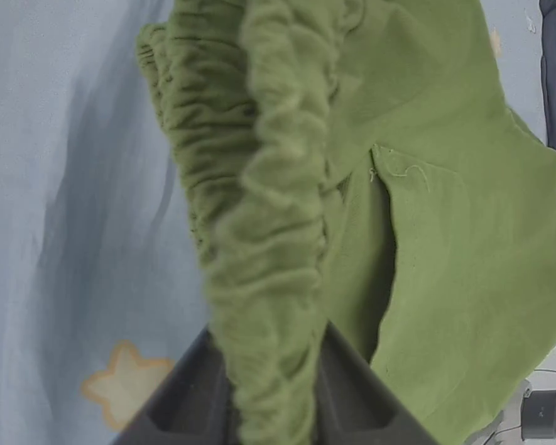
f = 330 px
**Question:** what depth is the surface at (159, 173) at
I need it in m.
**Answer:** ~0.104 m.

**Question:** As seen in the photo, which lies farther from the camera: the surface at (523, 93) or the surface at (117, 318)?
**Answer:** The surface at (523, 93).

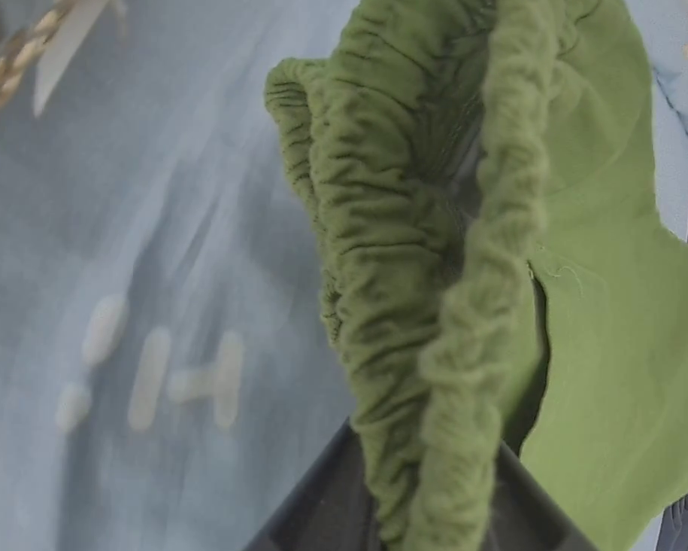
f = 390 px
**Question:** what depth is the surface at (198, 192) at
I need it in m.
**Answer:** ~0.105 m.

**Question:** As seen in the photo, which lies farther from the camera: the surface at (668, 21) or the surface at (311, 348)?
**Answer:** The surface at (668, 21).

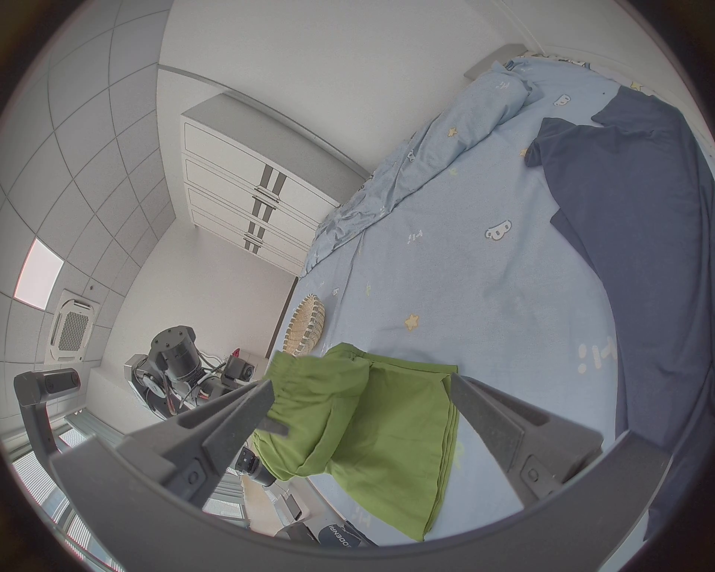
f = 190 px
**Question:** what depth is the surface at (491, 169) at
I need it in m.
**Answer:** ~0.346 m.

**Question:** As seen in the photo, which lies farther from the camera: the surface at (248, 296) or the surface at (249, 149)?
**Answer:** The surface at (248, 296).

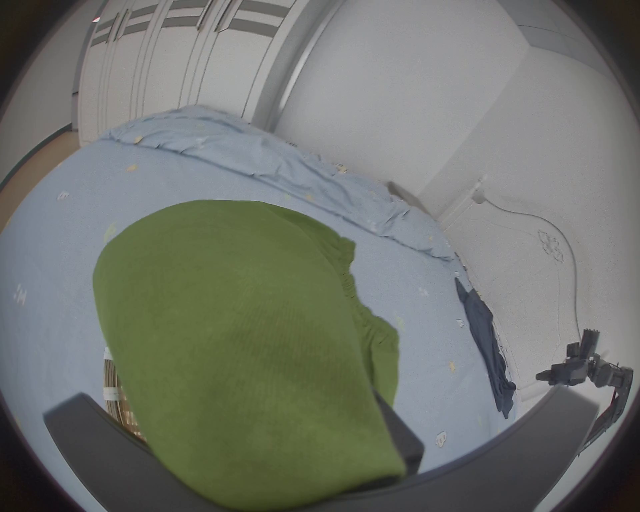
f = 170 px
**Question:** what depth is the surface at (412, 251) at
I need it in m.
**Answer:** ~0.671 m.

**Question:** As seen in the photo, which lies farther from the camera: the surface at (458, 138) or the surface at (339, 205)?
**Answer:** The surface at (458, 138).

